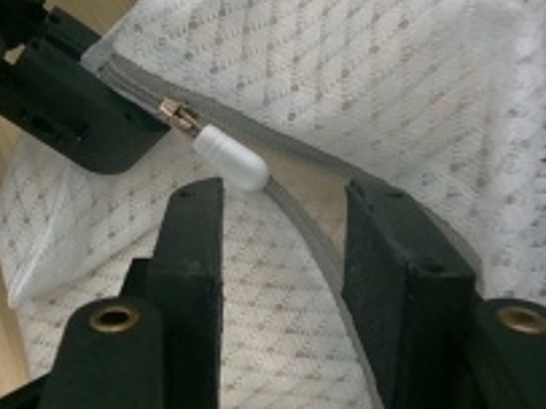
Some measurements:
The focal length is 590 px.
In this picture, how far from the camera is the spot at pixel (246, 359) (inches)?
6.0
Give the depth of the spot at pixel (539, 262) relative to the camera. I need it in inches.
6.0
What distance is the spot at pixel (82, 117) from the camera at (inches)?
5.6
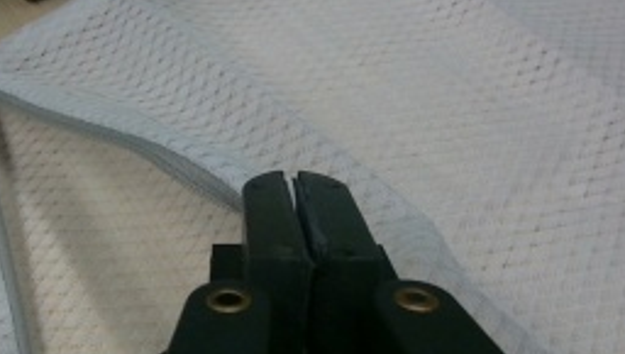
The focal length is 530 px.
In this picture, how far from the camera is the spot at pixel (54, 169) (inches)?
7.9
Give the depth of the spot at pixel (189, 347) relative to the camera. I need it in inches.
2.4
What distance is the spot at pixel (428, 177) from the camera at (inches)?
8.4
